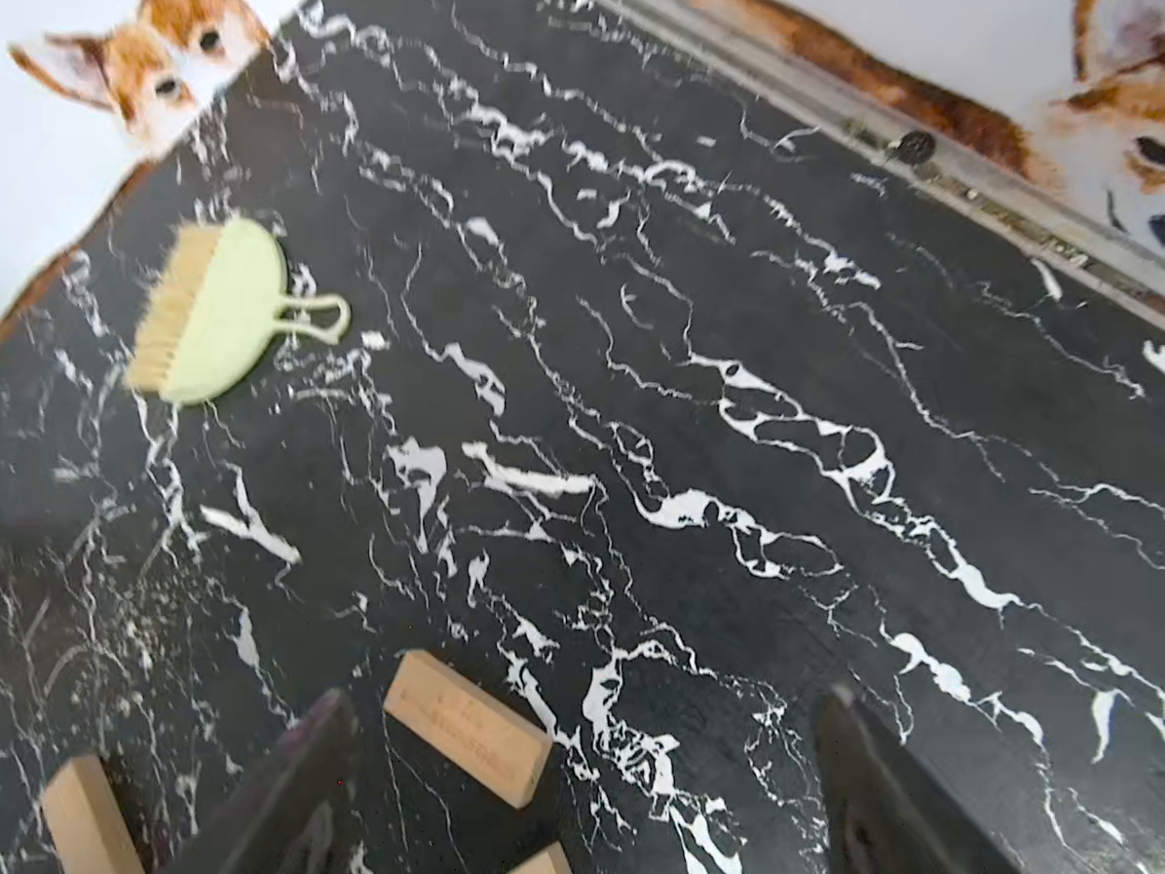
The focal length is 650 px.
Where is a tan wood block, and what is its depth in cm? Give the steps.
Position in the image: (445, 710)
Endpoints: (394, 678), (540, 777)
Size in pixels = sqrt((540 - 394)**2 + (777 - 678)**2) = 176 px
True size ~ 7.7 cm
Distance from the camera = focal length * true size / size in pixels = 650 * 7.7 / 176 = 28.4 cm
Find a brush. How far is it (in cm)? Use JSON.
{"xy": [218, 300], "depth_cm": 42.1}
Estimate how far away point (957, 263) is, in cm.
28.7
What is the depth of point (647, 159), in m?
0.357
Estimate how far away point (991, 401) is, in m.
0.265
